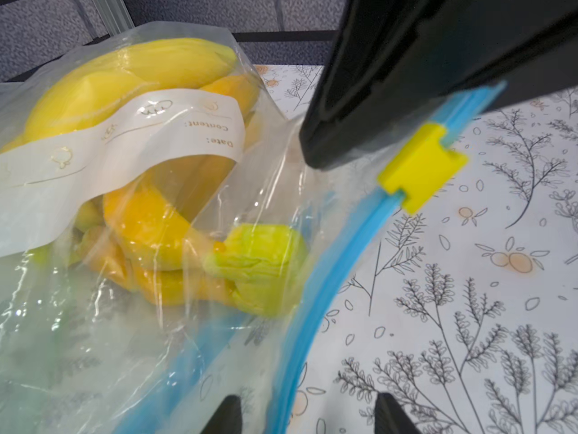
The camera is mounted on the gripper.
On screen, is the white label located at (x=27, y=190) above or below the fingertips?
Above

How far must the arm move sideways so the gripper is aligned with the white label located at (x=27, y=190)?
Left: 5.4 in

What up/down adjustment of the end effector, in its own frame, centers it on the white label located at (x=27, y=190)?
Up: 1.5 in

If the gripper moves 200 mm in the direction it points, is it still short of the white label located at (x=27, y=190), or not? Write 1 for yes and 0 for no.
0

